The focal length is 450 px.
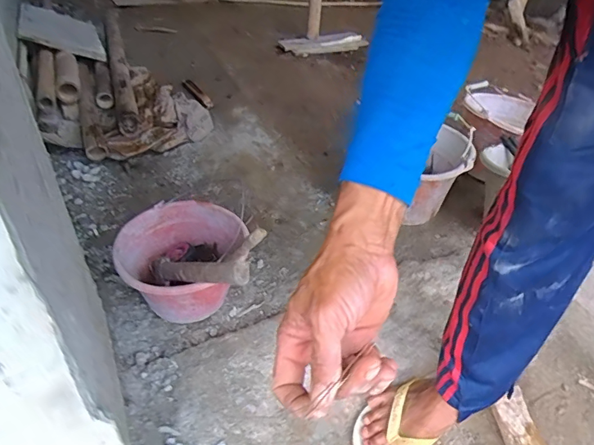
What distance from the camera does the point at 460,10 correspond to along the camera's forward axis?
1.135 ft

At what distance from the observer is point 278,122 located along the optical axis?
4.910 ft

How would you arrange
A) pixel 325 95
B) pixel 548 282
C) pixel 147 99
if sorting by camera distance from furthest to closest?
pixel 325 95 > pixel 147 99 > pixel 548 282

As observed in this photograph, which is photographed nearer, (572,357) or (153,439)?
(153,439)

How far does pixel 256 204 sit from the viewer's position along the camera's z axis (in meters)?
1.216

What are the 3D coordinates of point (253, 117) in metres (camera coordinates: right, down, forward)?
(-0.148, -0.359, 1.519)

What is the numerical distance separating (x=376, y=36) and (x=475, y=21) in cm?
7.9

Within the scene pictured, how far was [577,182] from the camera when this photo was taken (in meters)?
0.427

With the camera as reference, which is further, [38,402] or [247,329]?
[247,329]

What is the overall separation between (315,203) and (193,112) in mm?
597

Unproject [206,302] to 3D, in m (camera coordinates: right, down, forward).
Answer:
(-0.176, 0.156, 0.870)

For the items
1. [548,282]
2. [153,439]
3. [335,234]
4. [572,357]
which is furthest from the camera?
[572,357]

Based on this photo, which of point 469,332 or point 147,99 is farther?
point 147,99

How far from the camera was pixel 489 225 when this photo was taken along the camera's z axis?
52.9 centimetres

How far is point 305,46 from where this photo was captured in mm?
2039

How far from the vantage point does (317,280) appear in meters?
0.326

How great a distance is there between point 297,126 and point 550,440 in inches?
43.24

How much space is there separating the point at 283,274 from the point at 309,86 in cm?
104.5

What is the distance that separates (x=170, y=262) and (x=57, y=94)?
100.3 centimetres

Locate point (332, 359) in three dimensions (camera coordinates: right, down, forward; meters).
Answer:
(0.025, 0.095, 0.308)

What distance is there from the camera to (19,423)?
37.0 centimetres

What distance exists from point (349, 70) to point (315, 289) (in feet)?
5.761

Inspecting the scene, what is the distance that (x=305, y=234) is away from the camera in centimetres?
113.4
